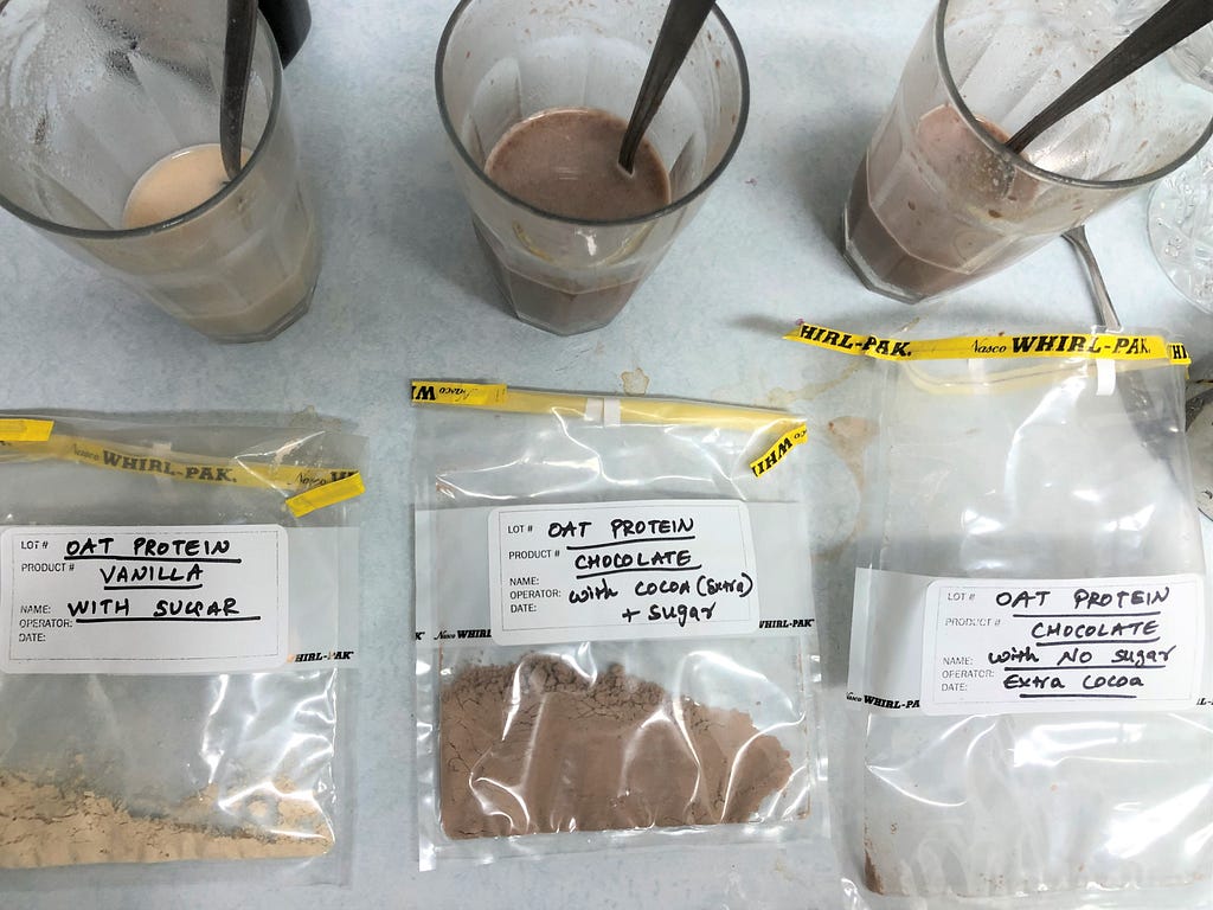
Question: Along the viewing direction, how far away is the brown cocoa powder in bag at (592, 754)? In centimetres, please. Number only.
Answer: 29.5

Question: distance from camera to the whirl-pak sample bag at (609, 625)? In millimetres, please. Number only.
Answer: 301

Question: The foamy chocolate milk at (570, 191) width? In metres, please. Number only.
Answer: 0.055

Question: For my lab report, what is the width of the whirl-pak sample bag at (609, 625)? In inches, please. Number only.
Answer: 4.4

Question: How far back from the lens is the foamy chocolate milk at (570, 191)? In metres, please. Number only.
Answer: 0.297

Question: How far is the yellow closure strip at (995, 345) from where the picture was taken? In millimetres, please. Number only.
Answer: 322

